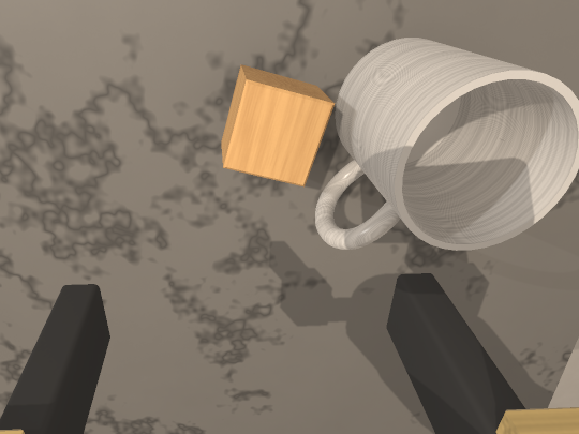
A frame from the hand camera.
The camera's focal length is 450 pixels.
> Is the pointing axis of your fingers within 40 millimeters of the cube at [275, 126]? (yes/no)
Yes
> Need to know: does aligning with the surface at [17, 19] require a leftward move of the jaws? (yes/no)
Yes
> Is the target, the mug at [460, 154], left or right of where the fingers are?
I'm going with right.
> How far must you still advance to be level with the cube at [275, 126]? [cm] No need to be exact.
Around 13 centimeters to go.
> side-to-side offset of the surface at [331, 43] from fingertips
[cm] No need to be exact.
That's 5 centimeters to the right.
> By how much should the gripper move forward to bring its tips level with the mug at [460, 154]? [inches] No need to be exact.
Around 6 inches to go.
